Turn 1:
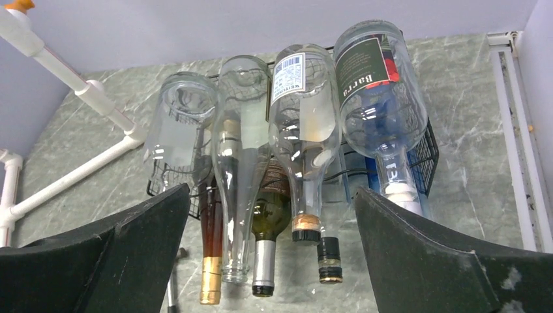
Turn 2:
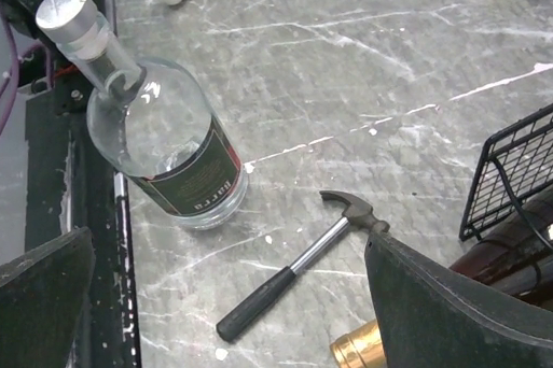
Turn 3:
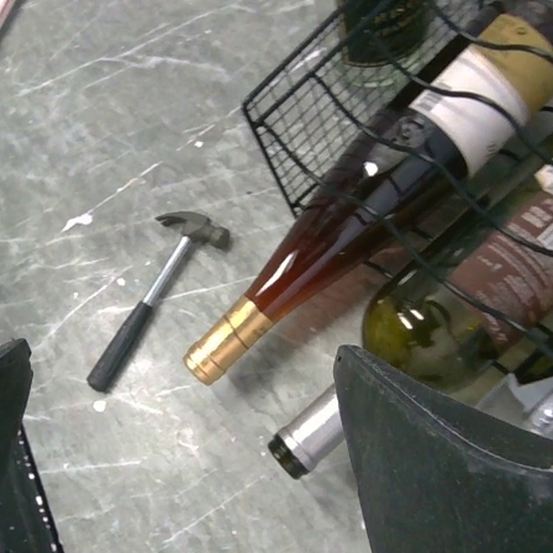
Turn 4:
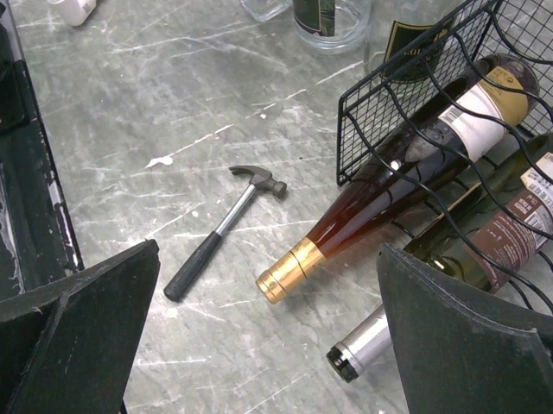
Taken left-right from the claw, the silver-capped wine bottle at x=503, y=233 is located 17.9 centimeters to the right.
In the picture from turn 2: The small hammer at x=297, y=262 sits 25.8 centimeters from the gripper's fingertips.
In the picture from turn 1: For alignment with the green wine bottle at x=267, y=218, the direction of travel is left.
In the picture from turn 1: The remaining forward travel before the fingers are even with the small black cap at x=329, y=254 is 5.0 centimeters.
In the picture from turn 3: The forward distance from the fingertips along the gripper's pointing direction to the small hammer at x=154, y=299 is 19.6 centimeters.
